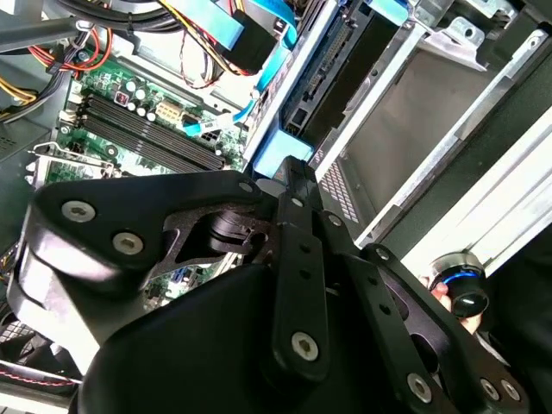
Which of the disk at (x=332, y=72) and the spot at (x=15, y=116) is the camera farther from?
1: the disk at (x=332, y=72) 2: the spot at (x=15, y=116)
2
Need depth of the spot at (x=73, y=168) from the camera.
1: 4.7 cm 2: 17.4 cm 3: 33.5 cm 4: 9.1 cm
3
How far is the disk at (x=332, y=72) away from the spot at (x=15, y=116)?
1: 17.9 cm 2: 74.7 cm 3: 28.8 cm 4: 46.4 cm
3
